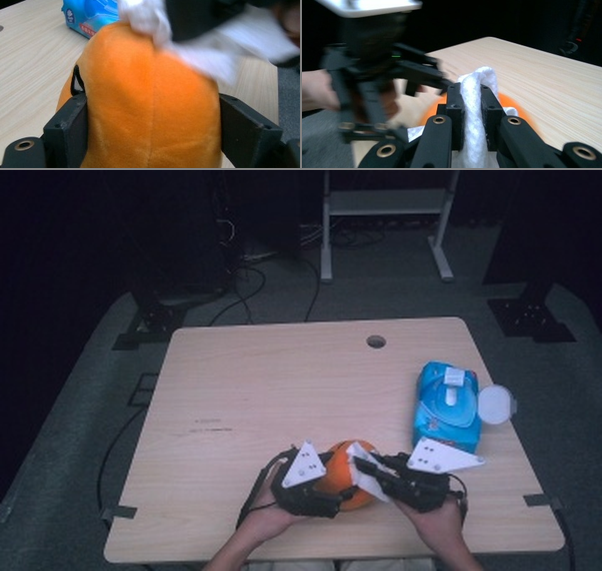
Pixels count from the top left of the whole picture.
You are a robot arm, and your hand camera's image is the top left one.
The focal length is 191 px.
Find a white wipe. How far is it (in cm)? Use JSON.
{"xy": [194, 40], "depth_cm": 8.9}
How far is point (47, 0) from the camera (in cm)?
49.8
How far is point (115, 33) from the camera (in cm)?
8.3
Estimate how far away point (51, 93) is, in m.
0.249
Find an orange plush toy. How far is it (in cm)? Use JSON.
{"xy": [147, 119], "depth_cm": 7.4}
